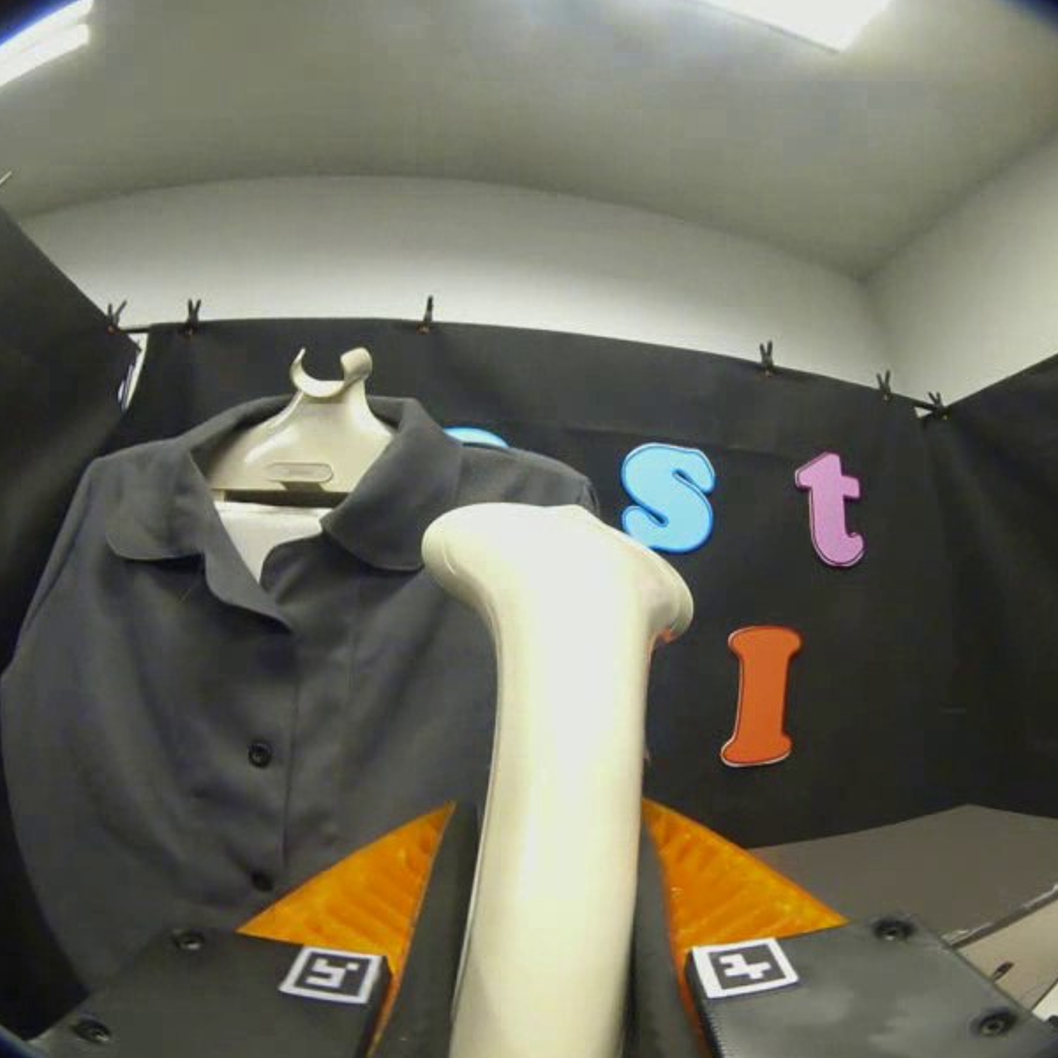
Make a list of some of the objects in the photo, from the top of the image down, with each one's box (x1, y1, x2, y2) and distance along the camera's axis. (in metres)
black curtain: [116, 319, 972, 846]; 1.141 m
cream clothes hanger: [205, 347, 393, 508]; 0.403 m
dark gray shirt: [0, 397, 596, 987]; 0.303 m
blue letter s: [621, 444, 716, 554]; 1.151 m

